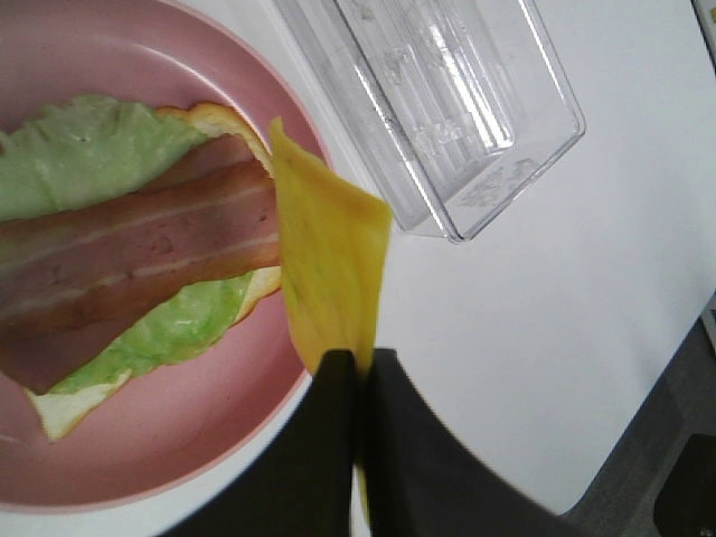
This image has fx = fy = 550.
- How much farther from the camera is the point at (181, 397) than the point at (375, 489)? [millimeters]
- 162 mm.
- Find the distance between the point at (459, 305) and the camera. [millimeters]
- Close to 360 mm.
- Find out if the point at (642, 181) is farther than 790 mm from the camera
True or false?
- False
